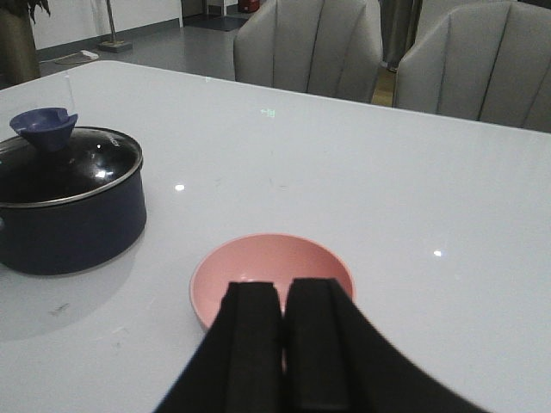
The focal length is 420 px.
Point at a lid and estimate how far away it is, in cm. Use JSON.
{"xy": [98, 158], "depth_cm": 44.3}
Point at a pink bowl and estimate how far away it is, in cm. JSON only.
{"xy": [276, 258], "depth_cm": 40.6}
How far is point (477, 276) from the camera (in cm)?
44.8
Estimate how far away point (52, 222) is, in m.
0.390
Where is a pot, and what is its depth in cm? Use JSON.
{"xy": [73, 206], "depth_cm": 38.8}
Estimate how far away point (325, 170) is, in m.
0.638
